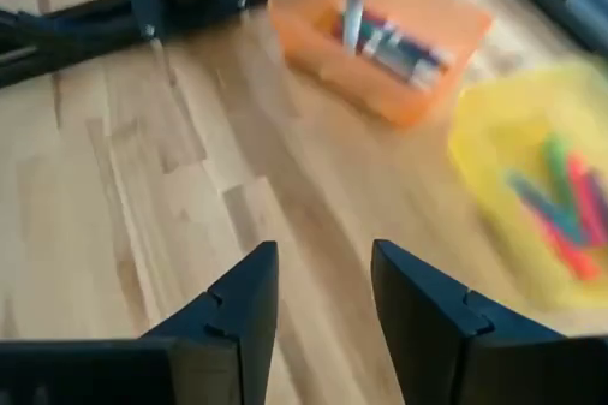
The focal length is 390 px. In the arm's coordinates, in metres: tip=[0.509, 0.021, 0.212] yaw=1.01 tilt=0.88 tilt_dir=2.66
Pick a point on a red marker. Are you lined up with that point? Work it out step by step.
Red marker: pixel (592, 224)
Going straight down, the gripper lands at: (332, 352)
Error right in the image ~ 0.218 m
Error up in the image ~ 0.095 m
Image right, in the arm's axes = (cos(yaw), sin(yaw)) = (cos(1.01), sin(1.01)) = (0.532, 0.847)
Image up, in the arm's axes = (-sin(yaw), cos(yaw)) = (-0.847, 0.532)
Move = error right * image right + error up * image up = 0.218 * (0.532, 0.847) + 0.095 * (-0.847, 0.532) = (0.036, 0.235) m
New position = tip + move = (0.509, 0.021) + (0.036, 0.235) = (0.545, 0.256) m
Length of the move = sqrt(0.036**2 + 0.235**2) = 0.238 m
Lined up (within 0.02 m)? 0.238 >= 0.02, so no
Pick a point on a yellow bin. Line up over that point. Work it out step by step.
Yellow bin: pixel (566, 99)
Going straight down, the gripper lands at: (332, 352)
Error right in the image ~ 0.222 m
Error up in the image ~ 0.207 m
Image right, in the arm's axes = (cos(yaw), sin(yaw)) = (cos(1.01), sin(1.01)) = (0.532, 0.847)
Image up, in the arm's axes = (-sin(yaw), cos(yaw)) = (-0.847, 0.532)
Move = error right * image right + error up * image up = 0.222 * (0.532, 0.847) + 0.207 * (-0.847, 0.532) = (-0.057, 0.298) m
New position = tip + move = (0.509, 0.021) + (-0.057, 0.298) = (0.452, 0.319) m
Length of the move = sqrt((-0.057)**2 + 0.298**2) = 0.303 m
Already lined up (within 0.02 m)? 0.303 >= 0.02, so no
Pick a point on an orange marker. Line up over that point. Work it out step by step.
Orange marker: pixel (579, 262)
Going straight down, the gripper lands at: (332, 352)
Error right in the image ~ 0.199 m
Error up in the image ~ 0.063 m
Image right, in the arm's axes = (cos(yaw), sin(yaw)) = (cos(1.01), sin(1.01)) = (0.532, 0.847)
Image up, in the arm's axes = (-sin(yaw), cos(yaw)) = (-0.847, 0.532)
Move = error right * image right + error up * image up = 0.199 * (0.532, 0.847) + 0.063 * (-0.847, 0.532) = (0.053, 0.202) m
New position = tip + move = (0.509, 0.021) + (0.053, 0.202) = (0.562, 0.223) m
Length of the move = sqrt(0.053**2 + 0.202**2) = 0.209 m
Already lined up (within 0.02 m)? 0.209 >= 0.02, so no
